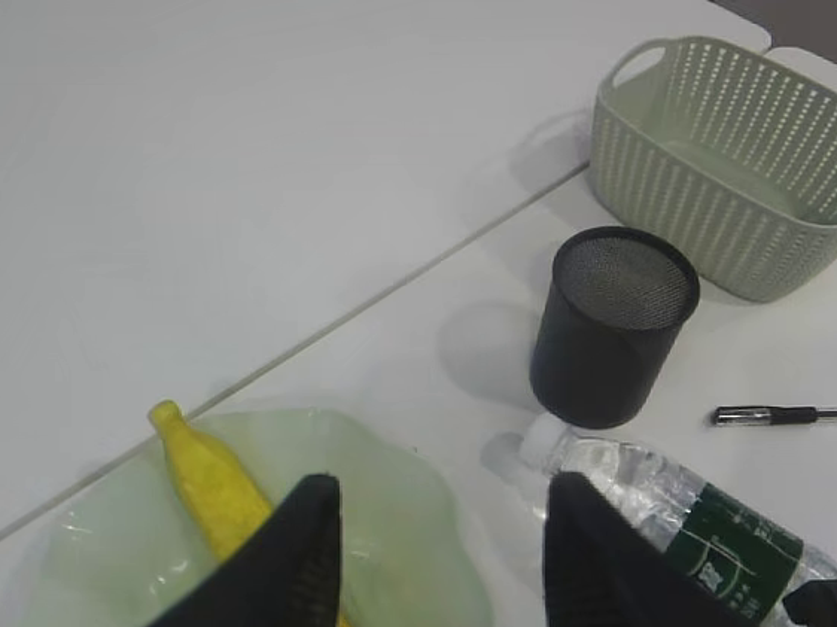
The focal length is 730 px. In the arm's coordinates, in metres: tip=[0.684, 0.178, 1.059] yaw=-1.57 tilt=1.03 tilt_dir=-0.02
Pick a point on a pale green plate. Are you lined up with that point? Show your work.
Pale green plate: at (100, 551)
Going straight down, the gripper lands: below the image
Offset right in the image ≈ -0.158 m
Offset up in the image ≈ 0.091 m
Image right, in the arm's axes = (cos(yaw), sin(yaw)) = (cos(-1.57), sin(-1.57)) = (0.001, -1.000)
Image up, in the arm's axes = (-sin(yaw), cos(yaw)) = (1.000, 0.001)
Move = offset right · image right + offset up · image up = -0.158 · (0.001, -1.000) + 0.091 · (1.000, 0.001) = (0.091, 0.158) m
Goal = tip + move = (0.684, 0.178) + (0.091, 0.158) = (0.775, 0.336) m
Distance to move = √(0.091² + 0.158²) = 0.182 m
Lined up (within 0.02 m)? 0.182 ≥ 0.02, so no
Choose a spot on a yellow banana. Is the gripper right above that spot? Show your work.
Yellow banana: at (215, 478)
Going straight down, the gripper lands: below the image
Offset right in the image ≈ -0.104 m
Offset up in the image ≈ 0.124 m
Image right, in the arm's axes = (cos(yaw), sin(yaw)) = (cos(-1.57), sin(-1.57)) = (0.001, -1.000)
Image up, in the arm's axes = (-sin(yaw), cos(yaw)) = (1.000, 0.001)
Move = offset right · image right + offset up · image up = -0.104 · (0.001, -1.000) + 0.124 · (1.000, 0.001) = (0.124, 0.104) m
Goal = tip + move = (0.684, 0.178) + (0.124, 0.104) = (0.808, 0.282) m
Distance to move = √(0.124² + 0.104²) = 0.162 m
Lined up (within 0.02 m)? 0.162 ≥ 0.02, so no
